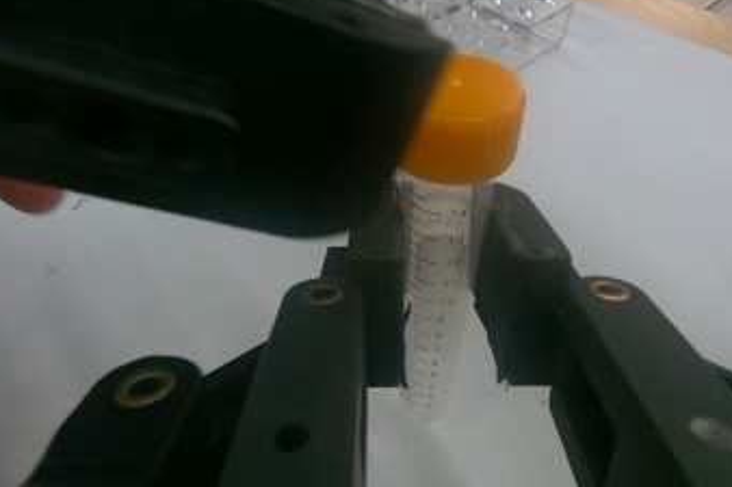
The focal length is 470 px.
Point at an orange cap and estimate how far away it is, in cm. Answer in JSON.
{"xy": [460, 152], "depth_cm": 5.9}
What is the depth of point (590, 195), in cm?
23.5
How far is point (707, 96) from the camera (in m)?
0.286
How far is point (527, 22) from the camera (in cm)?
31.5
